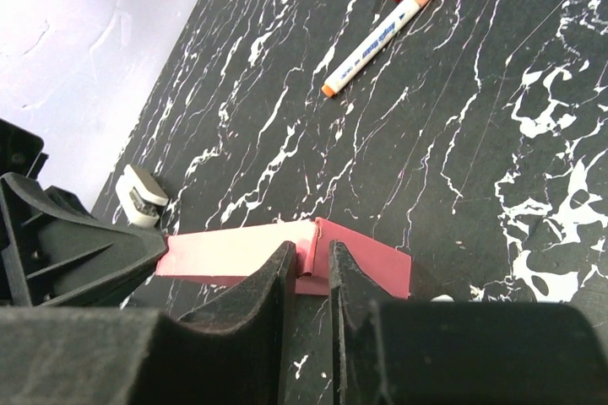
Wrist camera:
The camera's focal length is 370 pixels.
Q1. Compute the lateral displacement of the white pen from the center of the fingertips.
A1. It comes to 2.6 cm to the right.

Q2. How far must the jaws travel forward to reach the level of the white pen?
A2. 17.9 cm along the approach axis.

